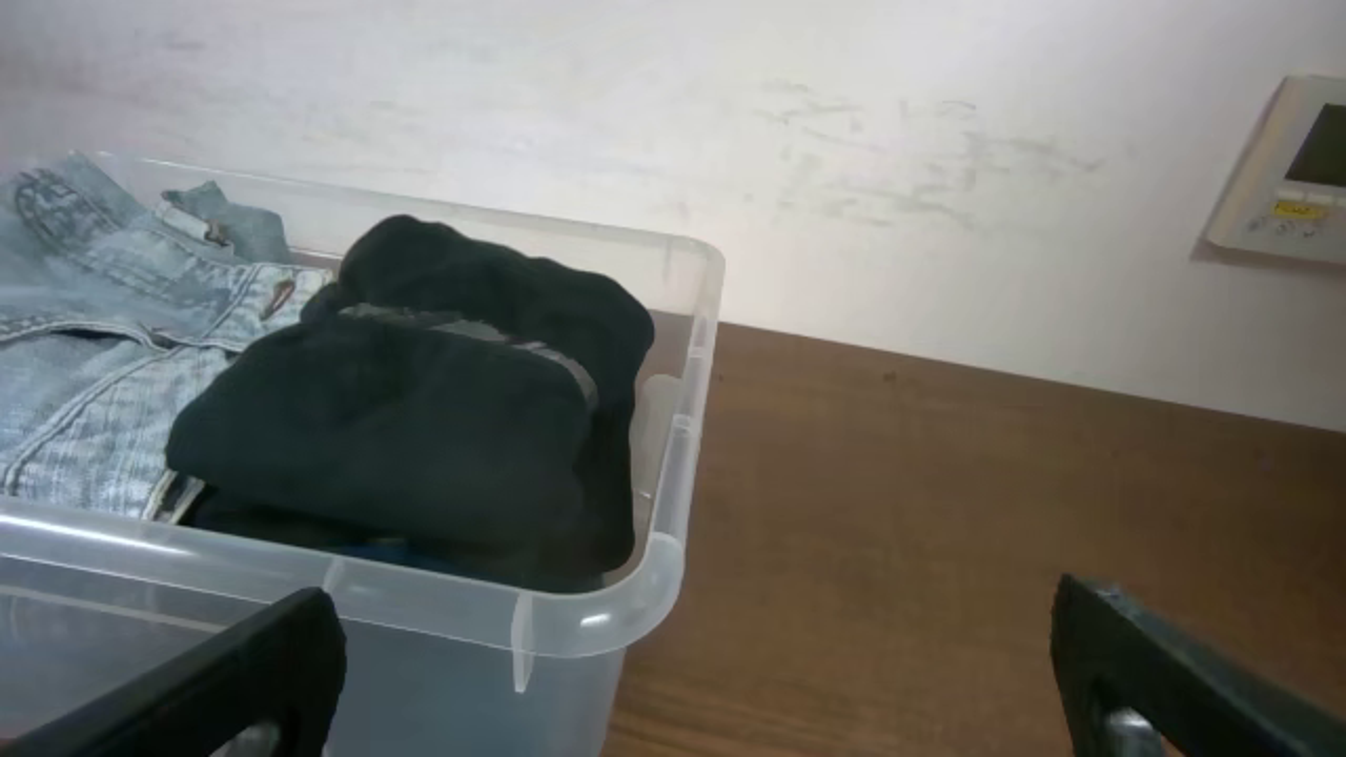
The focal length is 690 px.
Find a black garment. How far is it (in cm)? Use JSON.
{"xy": [423, 408], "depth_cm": 19.9}
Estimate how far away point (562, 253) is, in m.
0.389
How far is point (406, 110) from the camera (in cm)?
59.4
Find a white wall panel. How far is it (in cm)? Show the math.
Location: (1283, 167)
Edges: (1272, 255), (1291, 77)
Size in the image = √((1291 - 1272)² + (255 - 77)²) = 179 px
Physical size ≈ 13.2 cm
Depth = focal length · physical size / size in the image = 690 · 13.2 / 179 = 50.9 cm
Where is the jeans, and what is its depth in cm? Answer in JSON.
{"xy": [95, 337], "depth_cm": 27.0}
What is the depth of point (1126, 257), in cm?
56.3
